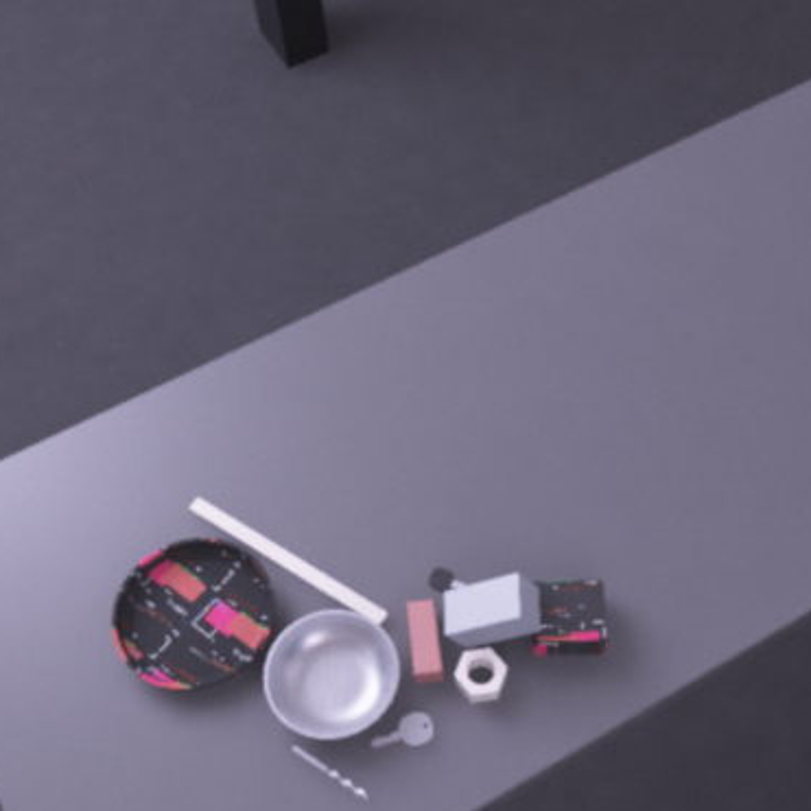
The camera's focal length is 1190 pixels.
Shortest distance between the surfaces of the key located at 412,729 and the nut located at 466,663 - 4 cm
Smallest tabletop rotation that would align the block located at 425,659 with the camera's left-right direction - 84 degrees
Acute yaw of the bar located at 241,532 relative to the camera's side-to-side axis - 34 degrees
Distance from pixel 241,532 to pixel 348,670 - 17 cm
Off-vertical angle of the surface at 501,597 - 60 degrees
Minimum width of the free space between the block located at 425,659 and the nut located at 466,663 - 1 cm
